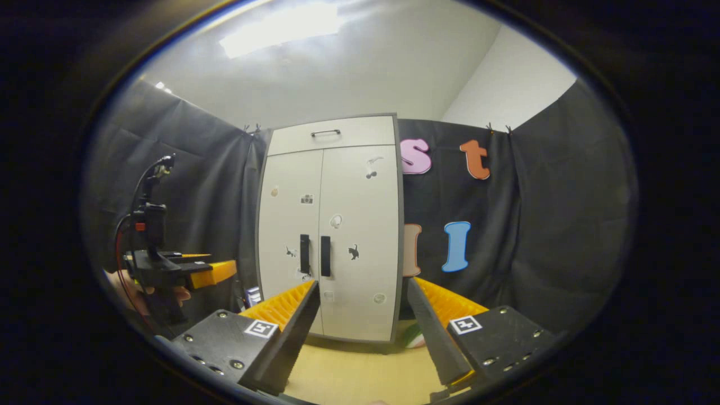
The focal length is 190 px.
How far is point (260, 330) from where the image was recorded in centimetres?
5.9

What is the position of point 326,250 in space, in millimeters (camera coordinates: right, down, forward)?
(-107, 156, 554)

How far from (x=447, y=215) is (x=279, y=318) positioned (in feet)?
3.024

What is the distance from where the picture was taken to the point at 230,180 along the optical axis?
3.007ft

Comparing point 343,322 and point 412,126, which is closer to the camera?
point 343,322

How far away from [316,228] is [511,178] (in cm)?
111.8

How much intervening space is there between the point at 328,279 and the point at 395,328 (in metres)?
0.311

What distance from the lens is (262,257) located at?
594mm

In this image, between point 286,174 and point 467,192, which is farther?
point 467,192

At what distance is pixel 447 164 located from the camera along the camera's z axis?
0.892 m

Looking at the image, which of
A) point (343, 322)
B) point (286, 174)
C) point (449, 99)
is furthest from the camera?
point (449, 99)

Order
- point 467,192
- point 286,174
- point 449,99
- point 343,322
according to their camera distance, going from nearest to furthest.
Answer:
1. point 343,322
2. point 286,174
3. point 467,192
4. point 449,99

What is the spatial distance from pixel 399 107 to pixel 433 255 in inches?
86.87

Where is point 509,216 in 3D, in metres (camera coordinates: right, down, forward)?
(0.862, 0.060, 0.779)

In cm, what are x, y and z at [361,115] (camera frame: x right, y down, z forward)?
(0.7, -41.8, 64.1)

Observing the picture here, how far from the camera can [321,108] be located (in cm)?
204.7

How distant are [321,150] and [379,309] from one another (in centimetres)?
66.5

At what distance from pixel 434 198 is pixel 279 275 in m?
0.818

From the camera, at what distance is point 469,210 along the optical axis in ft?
2.765

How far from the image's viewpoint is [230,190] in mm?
922

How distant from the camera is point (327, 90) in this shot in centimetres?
170.1

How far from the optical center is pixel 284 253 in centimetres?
58.1

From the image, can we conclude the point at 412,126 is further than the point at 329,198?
Yes
